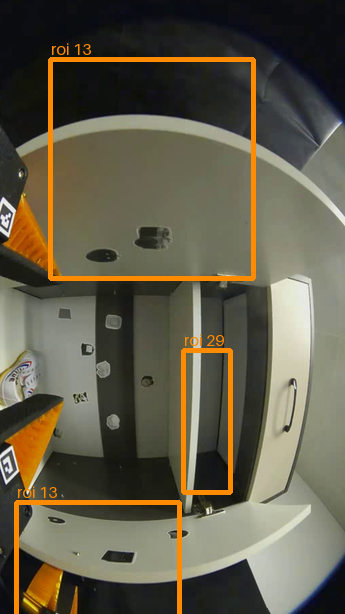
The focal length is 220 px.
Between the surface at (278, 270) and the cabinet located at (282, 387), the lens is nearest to the surface at (278, 270).
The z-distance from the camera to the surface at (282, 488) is 33.8 cm.
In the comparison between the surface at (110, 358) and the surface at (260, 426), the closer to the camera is the surface at (260, 426).
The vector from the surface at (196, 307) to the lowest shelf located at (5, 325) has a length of 47.7 cm.
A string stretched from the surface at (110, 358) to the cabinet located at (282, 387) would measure 49.2 cm.
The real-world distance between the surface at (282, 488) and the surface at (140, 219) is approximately 66.3 cm.
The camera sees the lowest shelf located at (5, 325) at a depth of 35.1 cm.
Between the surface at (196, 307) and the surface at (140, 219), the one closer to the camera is the surface at (140, 219).
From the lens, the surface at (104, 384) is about 54.6 cm away.
